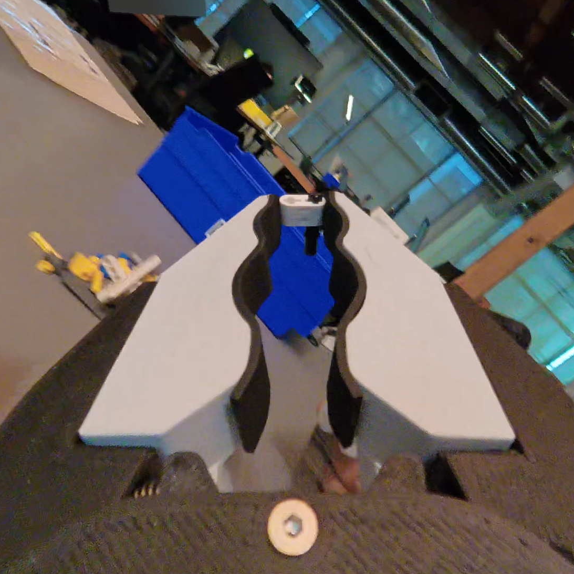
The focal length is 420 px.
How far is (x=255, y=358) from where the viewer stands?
0.258 ft

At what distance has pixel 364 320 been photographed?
0.085 m

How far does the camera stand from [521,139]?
4694mm

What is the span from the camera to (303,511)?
0.056 meters

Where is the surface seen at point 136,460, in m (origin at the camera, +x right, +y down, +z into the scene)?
(-0.021, 0.024, 0.065)

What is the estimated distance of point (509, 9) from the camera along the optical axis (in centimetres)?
369.4

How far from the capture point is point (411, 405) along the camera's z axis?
0.070 metres

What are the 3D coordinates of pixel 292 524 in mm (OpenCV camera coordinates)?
(1, 29, 56)

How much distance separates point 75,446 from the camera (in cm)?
6.7

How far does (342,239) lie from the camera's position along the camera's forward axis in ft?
0.350

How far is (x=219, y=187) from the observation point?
19.02 inches

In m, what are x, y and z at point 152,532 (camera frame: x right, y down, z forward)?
(-0.016, 0.028, 0.054)
